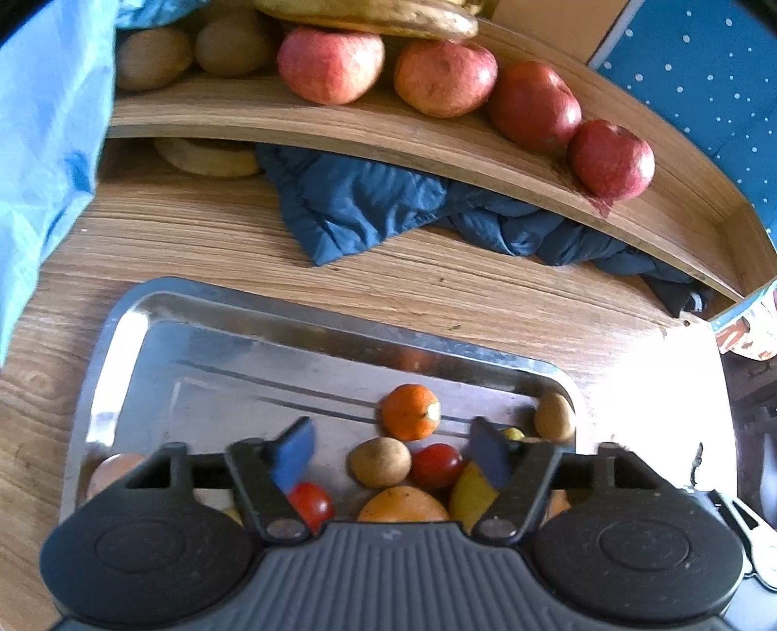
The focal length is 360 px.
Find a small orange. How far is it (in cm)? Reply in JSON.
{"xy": [409, 411], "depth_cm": 17.4}
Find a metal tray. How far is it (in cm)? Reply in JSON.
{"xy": [160, 311], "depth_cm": 17.8}
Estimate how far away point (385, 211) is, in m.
0.22
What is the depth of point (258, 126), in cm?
17.3
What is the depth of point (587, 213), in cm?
21.4
